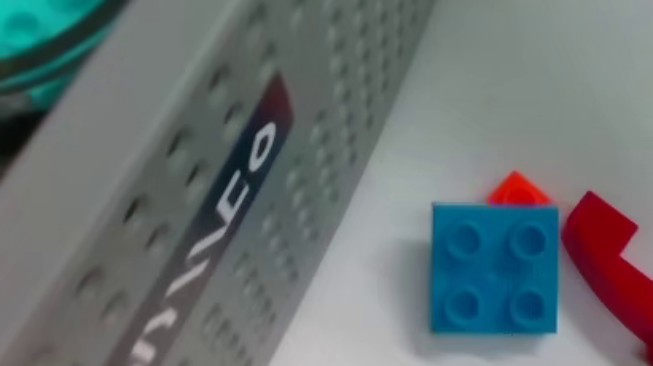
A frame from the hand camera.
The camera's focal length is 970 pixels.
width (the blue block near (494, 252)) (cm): 3.0
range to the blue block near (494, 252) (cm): 23.3
